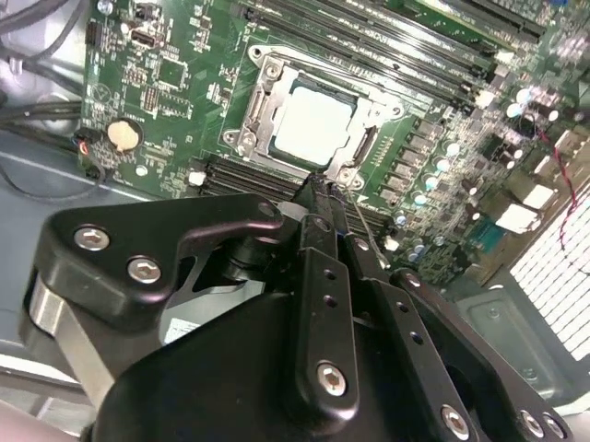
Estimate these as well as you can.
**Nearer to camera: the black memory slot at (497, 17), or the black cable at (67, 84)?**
black memory slot

